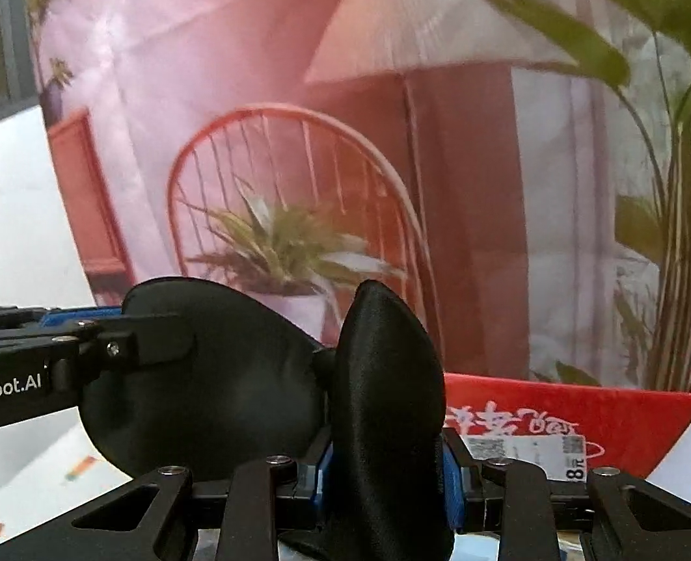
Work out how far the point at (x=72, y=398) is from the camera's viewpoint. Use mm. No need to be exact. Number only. 122
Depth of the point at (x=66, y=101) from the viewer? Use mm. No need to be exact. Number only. 722
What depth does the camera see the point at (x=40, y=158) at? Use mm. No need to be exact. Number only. 944
